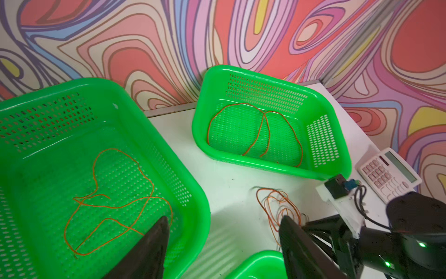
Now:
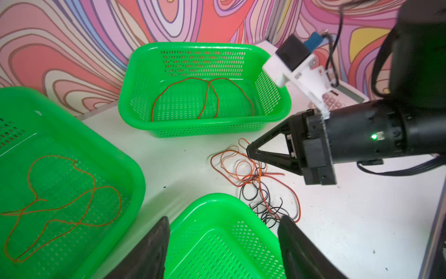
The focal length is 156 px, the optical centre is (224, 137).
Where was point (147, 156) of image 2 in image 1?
[197, 174]
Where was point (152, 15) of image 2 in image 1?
[235, 42]
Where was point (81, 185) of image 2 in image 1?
[136, 186]
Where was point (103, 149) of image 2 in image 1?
[175, 168]
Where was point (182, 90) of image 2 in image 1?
[237, 114]
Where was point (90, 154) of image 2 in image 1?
[152, 160]
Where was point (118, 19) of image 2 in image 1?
[208, 40]
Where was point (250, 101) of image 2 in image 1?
[300, 144]
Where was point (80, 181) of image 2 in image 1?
[135, 182]
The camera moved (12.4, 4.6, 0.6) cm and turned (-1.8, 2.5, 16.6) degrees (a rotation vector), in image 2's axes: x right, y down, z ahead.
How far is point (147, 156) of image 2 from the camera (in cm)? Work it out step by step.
Match in image 1: (197, 174)
Lens distortion: small
Without the rotation = (197, 174) rotated by (1.8, -2.5, -16.6) degrees = (201, 176)
Disparity in x = 201 - 147 = 54 px
Pixels from centre = 201 - 224 = -23 px
Depth = (focal length * move right - pixels from centre * move ahead) / disparity = (156 * 12.4 - (-23) * 0.6) / 54 = (1934.4 - (-13.8)) / 54 = 1948.2 / 54 = 36.1 cm
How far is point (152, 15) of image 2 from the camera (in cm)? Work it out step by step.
Match in image 1: (235, 42)
Lens distortion: small, but non-square pixels can throw off triangulation
Estimated depth: about 38.8 cm
